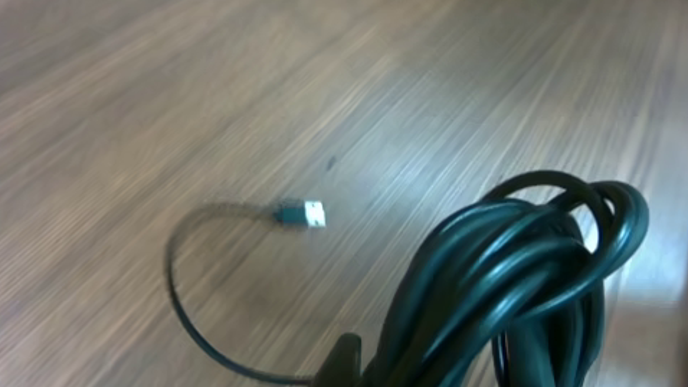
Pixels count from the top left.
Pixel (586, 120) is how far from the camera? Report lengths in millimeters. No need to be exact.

438

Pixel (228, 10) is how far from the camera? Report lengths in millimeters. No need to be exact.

363

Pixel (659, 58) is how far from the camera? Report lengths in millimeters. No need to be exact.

531

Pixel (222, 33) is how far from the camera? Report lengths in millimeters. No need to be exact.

353

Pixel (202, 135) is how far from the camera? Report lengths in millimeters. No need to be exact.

313

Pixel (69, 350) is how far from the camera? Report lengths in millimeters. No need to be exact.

243

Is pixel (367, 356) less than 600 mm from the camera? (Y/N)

Y.

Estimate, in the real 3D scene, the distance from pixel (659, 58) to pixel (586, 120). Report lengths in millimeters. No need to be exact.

196

